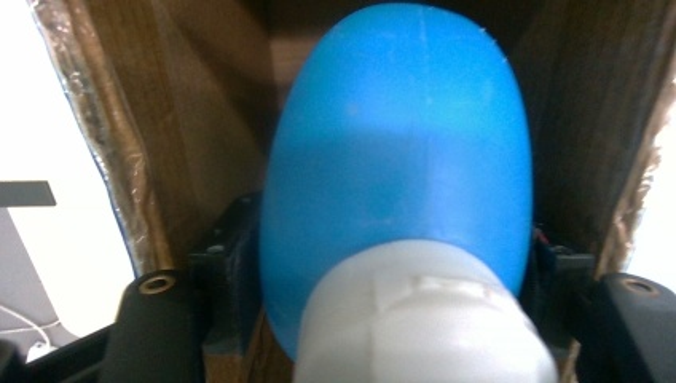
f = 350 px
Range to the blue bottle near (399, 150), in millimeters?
approximately 62 mm
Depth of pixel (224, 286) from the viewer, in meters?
approximately 0.068 m
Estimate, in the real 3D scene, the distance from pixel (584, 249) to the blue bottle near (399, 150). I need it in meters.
approximately 0.039 m
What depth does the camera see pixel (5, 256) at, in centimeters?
approximately 28.8 cm
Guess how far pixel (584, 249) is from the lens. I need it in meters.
approximately 0.064 m
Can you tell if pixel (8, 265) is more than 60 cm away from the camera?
no
